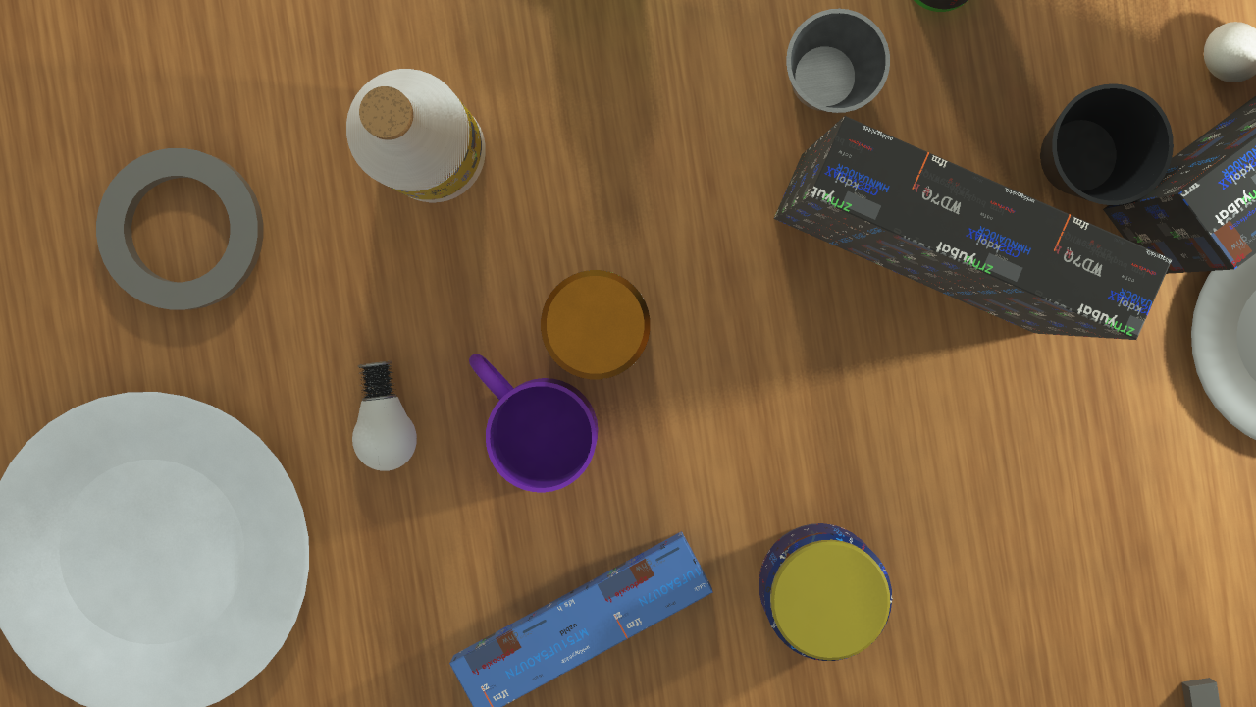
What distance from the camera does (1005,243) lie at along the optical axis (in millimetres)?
1232

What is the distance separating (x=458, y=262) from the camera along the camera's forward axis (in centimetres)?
154.5

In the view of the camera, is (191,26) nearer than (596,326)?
No

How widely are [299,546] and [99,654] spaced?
167mm

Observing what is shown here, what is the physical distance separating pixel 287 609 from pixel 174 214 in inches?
11.67

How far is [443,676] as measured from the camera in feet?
5.091

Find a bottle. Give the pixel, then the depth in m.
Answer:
[415, 135], 1.298 m

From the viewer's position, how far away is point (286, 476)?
1526 millimetres

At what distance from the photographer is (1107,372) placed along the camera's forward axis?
1.546 metres

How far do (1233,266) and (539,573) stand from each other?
538 mm

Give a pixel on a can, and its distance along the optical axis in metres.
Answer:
(595, 324), 1.436 metres

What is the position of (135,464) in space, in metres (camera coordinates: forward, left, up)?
(1.545, 0.356, -0.081)

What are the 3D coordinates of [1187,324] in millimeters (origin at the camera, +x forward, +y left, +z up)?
(1545, -405, 21)

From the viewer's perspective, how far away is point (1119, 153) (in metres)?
1.533

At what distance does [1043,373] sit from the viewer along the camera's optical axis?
5.073 ft

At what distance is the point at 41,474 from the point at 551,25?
0.489 m

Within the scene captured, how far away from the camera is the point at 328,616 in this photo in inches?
61.06

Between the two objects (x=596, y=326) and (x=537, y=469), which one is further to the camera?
(x=537, y=469)
